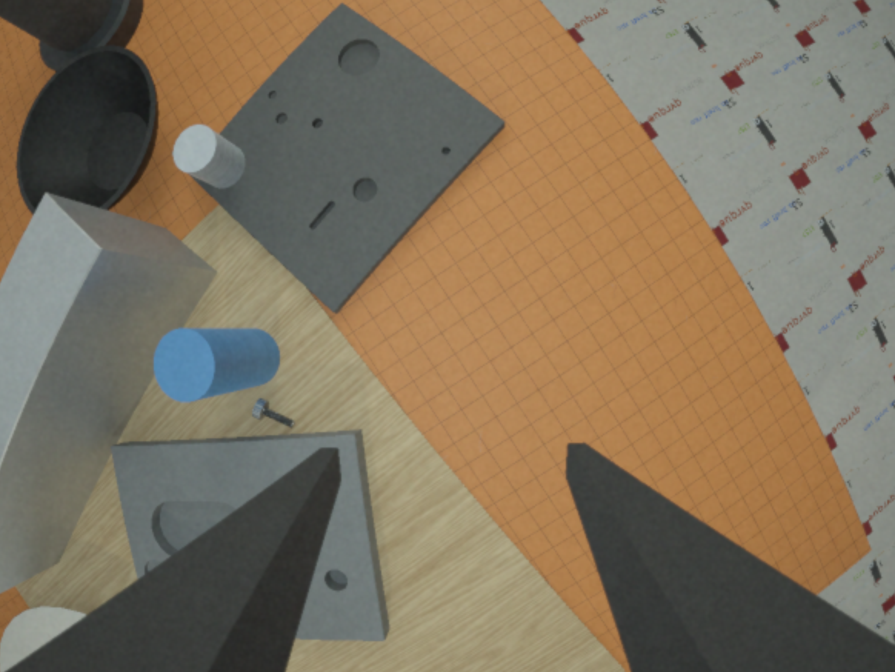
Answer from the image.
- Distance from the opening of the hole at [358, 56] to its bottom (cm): 0.6
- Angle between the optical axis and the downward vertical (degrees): 5
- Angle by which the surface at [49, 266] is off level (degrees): 0
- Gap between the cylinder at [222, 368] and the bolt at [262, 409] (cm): 0.7
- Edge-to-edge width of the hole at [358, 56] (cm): 2.5
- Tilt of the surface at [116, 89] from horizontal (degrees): 52
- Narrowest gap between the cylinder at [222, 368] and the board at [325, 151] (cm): 3.6
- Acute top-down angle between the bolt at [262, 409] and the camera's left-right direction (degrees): 22
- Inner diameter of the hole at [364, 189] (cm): 1.4
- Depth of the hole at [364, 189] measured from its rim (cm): 0.7
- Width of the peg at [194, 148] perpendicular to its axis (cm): 2.7
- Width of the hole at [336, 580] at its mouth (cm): 1.4
